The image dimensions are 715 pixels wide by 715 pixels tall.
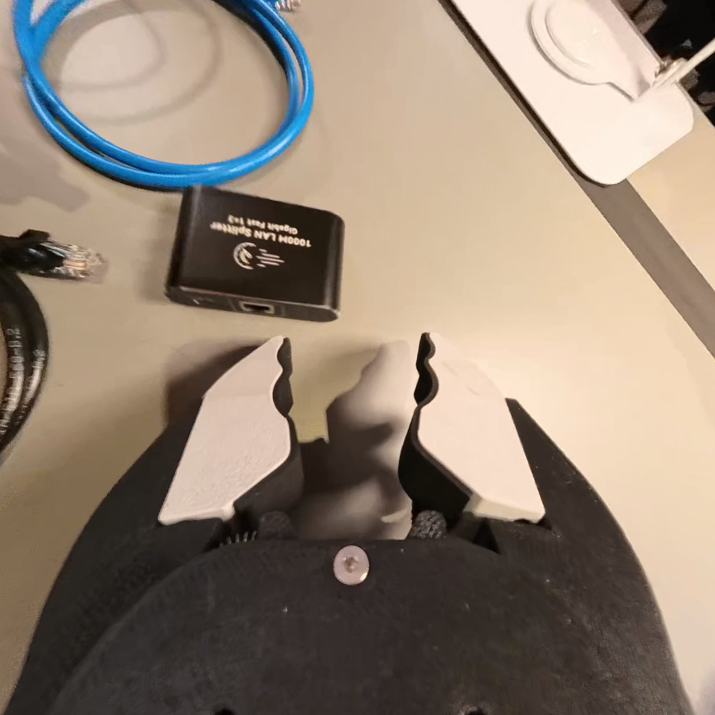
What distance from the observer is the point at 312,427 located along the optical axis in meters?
0.146

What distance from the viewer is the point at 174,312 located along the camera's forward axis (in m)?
0.142

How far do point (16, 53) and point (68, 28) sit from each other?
29mm

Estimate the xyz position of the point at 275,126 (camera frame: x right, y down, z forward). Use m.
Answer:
(-0.048, -0.133, 0.173)

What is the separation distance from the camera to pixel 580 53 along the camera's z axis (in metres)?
0.235

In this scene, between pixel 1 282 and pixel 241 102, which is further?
pixel 241 102

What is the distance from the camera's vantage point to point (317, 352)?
6.05 inches

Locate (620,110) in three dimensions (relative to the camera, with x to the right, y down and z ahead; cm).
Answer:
(21.2, -19.9, 24.2)

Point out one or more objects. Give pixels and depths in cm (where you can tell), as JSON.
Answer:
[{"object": "blue cord", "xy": [186, 166]}, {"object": "switch", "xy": [257, 251], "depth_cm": 13.5}]

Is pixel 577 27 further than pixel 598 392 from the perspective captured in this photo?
Yes

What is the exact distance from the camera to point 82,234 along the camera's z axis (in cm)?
13.9

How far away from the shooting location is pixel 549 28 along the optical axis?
23.3cm

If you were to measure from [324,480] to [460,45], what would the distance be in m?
0.311

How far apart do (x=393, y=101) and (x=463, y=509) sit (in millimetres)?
240

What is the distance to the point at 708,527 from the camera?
0.186 m

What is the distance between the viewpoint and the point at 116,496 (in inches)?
2.52

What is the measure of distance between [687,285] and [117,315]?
1.215 feet

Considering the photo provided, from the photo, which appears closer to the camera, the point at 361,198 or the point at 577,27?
the point at 361,198
